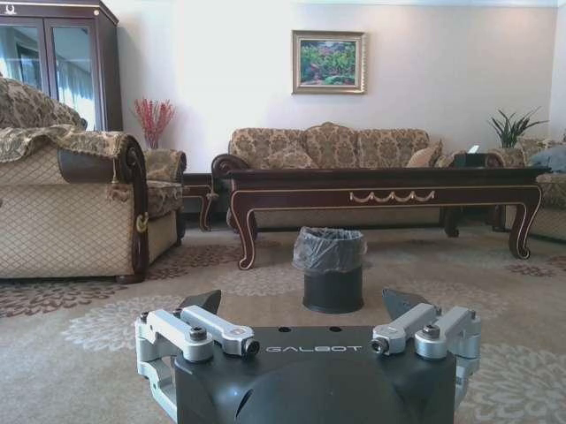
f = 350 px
* **distance between the trash bin at pixel (329, 269) and the table at pixel (389, 189):** 0.8 m.
* **more distant of the table at pixel (389, 189) / the trash bin at pixel (329, 269):** The table.
* **camera depth of the spot at (298, 139):** 3.5 m.
* **depth at the spot at (130, 307):** 1.3 m.
* **the spot at (110, 105) range from camera:** 3.3 m.
